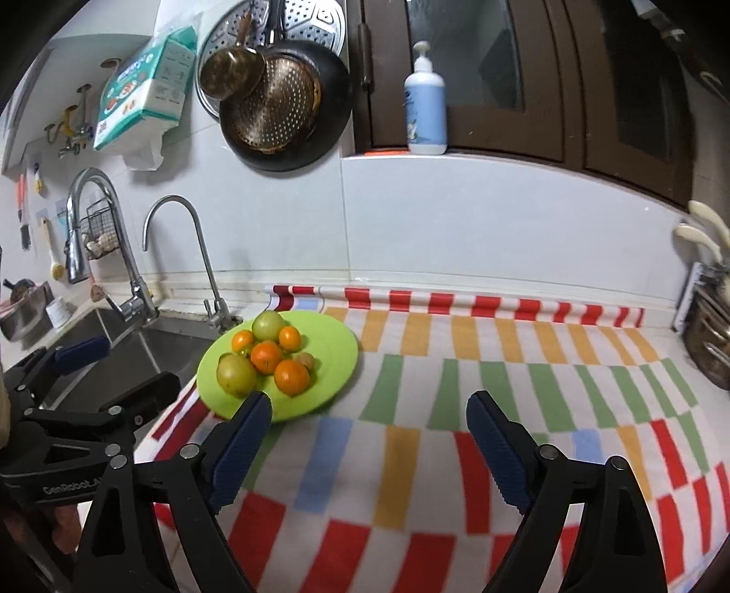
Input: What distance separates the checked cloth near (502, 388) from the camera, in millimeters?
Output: The distance between the lens and the checked cloth near (502, 388) is 302 millimeters.
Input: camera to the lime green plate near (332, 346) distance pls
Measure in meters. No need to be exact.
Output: The depth of the lime green plate near (332, 346) is 0.37 meters.
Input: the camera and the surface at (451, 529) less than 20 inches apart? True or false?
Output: True
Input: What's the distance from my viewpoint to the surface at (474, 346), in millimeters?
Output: The distance from the camera to the surface at (474, 346) is 375 millimeters.
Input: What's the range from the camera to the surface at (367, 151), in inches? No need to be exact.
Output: The surface at (367, 151) sits 16 inches from the camera.
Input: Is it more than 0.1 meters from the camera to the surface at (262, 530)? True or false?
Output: True
